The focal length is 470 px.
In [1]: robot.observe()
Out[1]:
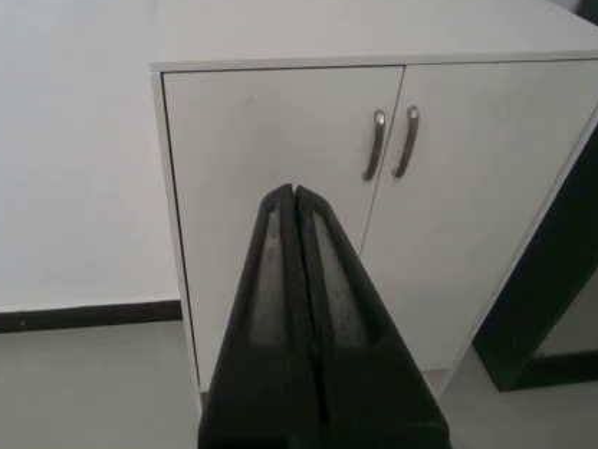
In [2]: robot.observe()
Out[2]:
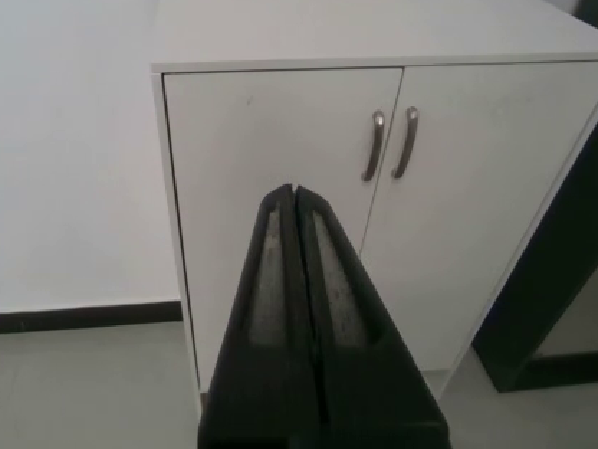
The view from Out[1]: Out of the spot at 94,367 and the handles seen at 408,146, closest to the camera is the handles seen at 408,146.
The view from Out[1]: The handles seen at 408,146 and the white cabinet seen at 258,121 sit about 180 millimeters from each other.
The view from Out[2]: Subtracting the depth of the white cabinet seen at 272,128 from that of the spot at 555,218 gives 378 millimeters.
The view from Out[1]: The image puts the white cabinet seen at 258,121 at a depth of 500 millimeters.
